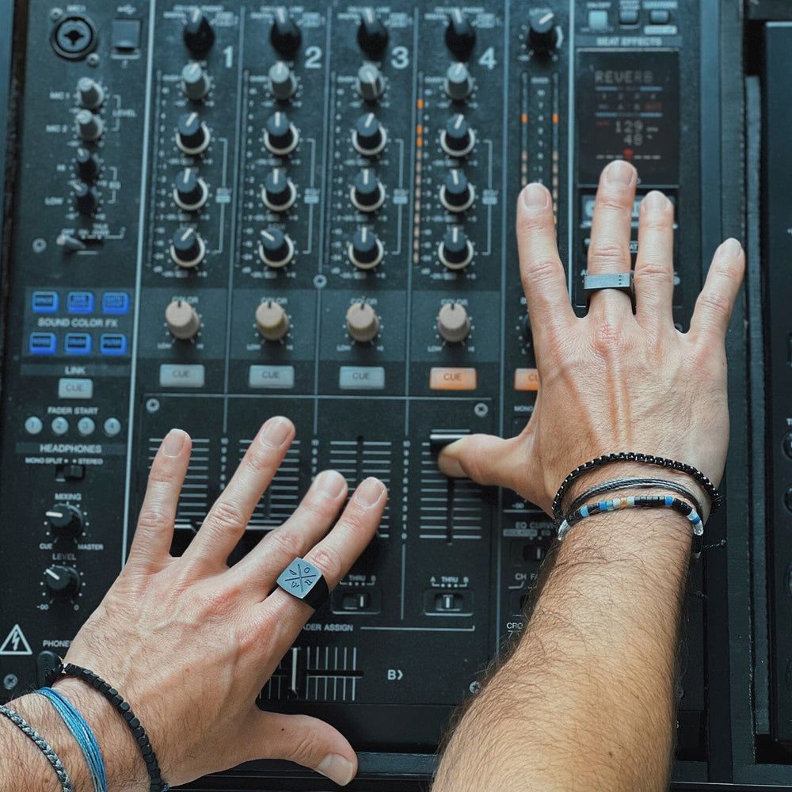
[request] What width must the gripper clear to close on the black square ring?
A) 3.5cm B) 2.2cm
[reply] B
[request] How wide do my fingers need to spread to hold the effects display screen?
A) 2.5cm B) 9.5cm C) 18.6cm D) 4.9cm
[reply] D
